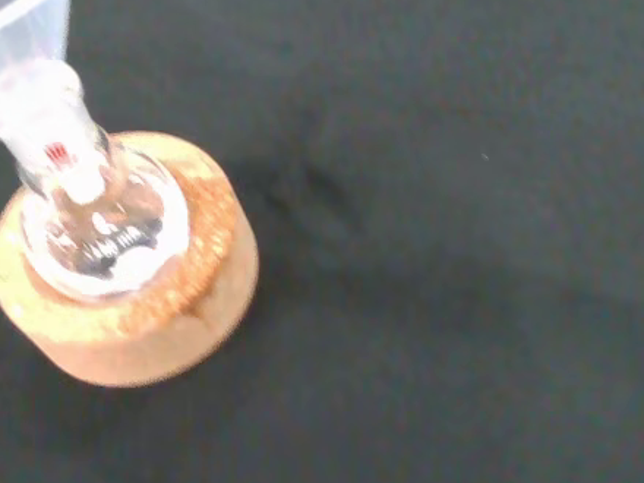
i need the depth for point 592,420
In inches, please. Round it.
10
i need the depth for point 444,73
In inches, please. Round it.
14
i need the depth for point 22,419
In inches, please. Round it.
12
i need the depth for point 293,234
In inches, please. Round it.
12
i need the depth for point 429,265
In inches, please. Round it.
12
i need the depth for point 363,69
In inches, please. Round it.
14
